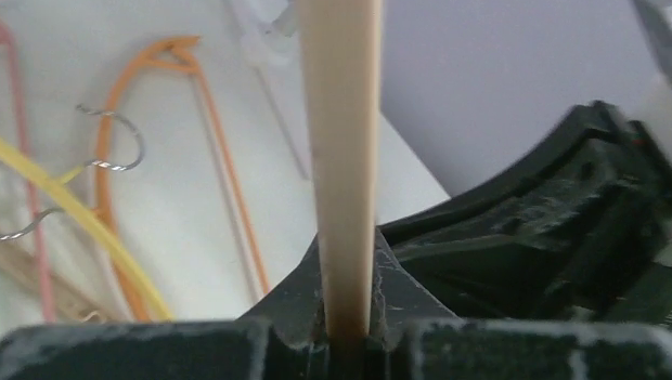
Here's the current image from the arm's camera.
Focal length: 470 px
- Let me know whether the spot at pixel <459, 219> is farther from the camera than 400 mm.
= Nope.
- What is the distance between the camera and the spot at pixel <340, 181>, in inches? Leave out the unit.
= 2.4
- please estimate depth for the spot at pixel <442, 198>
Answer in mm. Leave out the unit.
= 671
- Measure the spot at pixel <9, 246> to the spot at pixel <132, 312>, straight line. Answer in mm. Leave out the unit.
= 79
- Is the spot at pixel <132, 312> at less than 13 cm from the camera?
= Nope.
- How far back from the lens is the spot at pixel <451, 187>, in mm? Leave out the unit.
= 741
